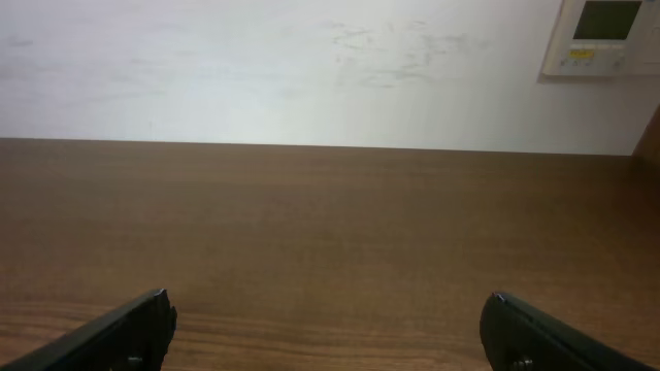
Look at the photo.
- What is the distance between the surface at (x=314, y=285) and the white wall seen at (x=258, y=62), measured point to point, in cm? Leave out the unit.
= 39.6
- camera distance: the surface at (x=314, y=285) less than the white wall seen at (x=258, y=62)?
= Yes
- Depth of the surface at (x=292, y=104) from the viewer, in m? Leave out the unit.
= 0.594
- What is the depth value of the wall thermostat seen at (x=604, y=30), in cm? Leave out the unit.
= 51.3
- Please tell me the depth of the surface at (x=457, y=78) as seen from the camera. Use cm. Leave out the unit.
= 56.3
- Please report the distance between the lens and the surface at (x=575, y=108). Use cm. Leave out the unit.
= 57.9
